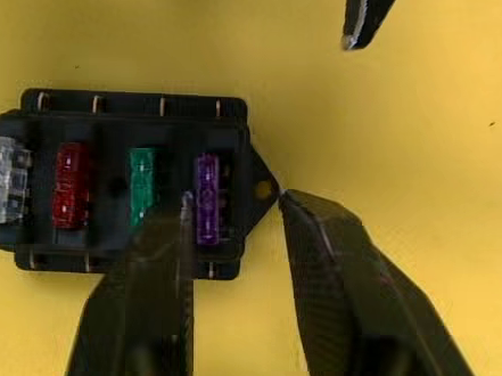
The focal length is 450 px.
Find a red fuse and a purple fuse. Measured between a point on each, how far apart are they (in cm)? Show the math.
Red fuse: at (70, 202), depth ≈ 11.1 cm
Purple fuse: at (206, 162), depth ≈ 11.2 cm
Offset in the image plane ≈ 3.5 cm
Depth offset = 11.2 - 11.1 = 0.1 cm
Straight-line distance = sqrt(offset in the image plane^2 + depth offset^2) = sqrt(3.5^2 + 0.1^2) = 3.5 cm
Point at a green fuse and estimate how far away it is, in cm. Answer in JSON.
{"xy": [143, 196], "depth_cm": 11.3}
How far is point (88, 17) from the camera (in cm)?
13.0
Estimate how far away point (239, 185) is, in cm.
11.4
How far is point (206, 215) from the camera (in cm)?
11.1
